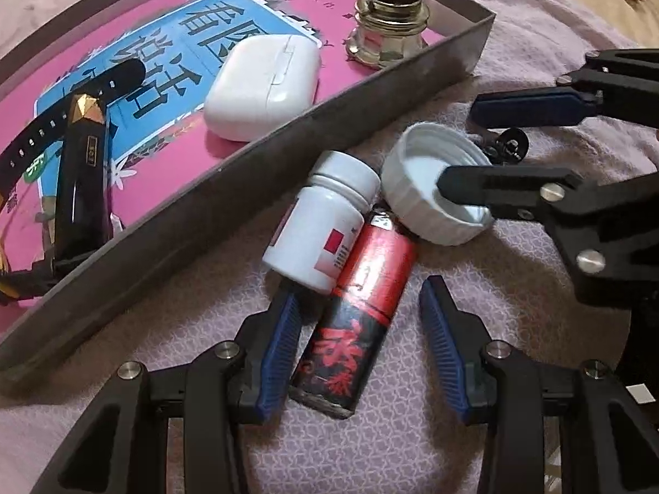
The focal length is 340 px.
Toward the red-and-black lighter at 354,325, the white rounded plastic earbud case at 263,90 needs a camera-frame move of 3.4 centimetres to the right, 8.0 centimetres down and 1.5 centimetres back.
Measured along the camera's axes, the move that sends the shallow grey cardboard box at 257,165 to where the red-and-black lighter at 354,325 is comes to 3.0 centimetres to the right, 5.1 centimetres down and 0.1 centimetres forward.
